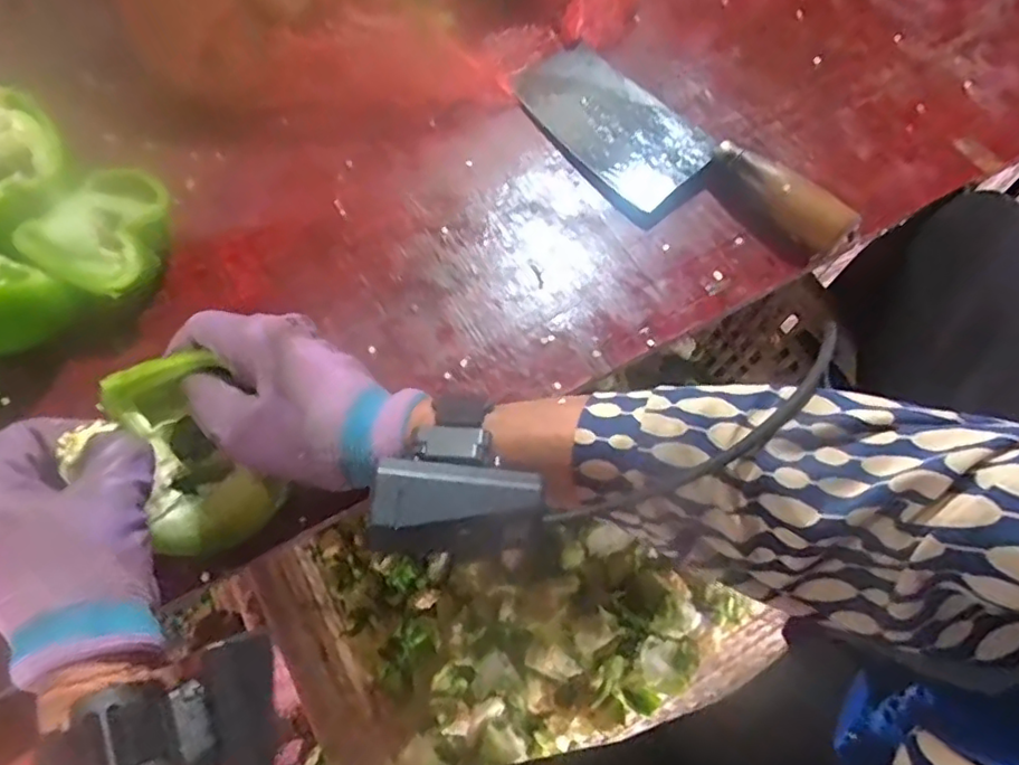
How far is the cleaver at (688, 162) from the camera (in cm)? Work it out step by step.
Edges: (516, 74), (827, 259)
Actual span ≈ 22.6 cm
Apparent span = √((827 - 516)² + (259 - 74)²) = 362 px
Focal length ≈ 670 px
Depth = focal length × actual span / apparent span = 670 × 22.6 / 362 = 41.8 cm
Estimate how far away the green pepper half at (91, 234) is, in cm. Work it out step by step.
Edges: (12, 237), (171, 237)
Actual span ≈ 9.5 cm
Apparent span = 171 - 12 = 159 px
Depth = focal length × actual span / apparent span = 670 × 9.5 / 159 = 40.0 cm
